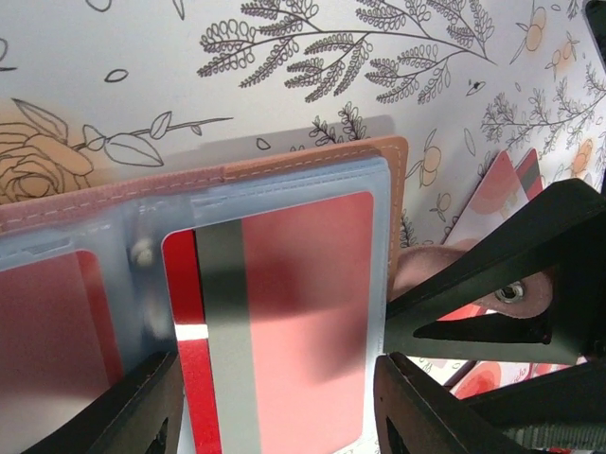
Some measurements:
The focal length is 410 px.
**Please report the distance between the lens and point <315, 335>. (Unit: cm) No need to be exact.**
12 centimeters

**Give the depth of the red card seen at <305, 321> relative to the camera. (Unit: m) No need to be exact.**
0.11 meters

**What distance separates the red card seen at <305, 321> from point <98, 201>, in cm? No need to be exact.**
6 centimeters

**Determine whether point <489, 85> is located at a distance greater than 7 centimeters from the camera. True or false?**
True

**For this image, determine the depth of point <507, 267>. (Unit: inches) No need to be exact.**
5 inches

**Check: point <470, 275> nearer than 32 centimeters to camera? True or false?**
True

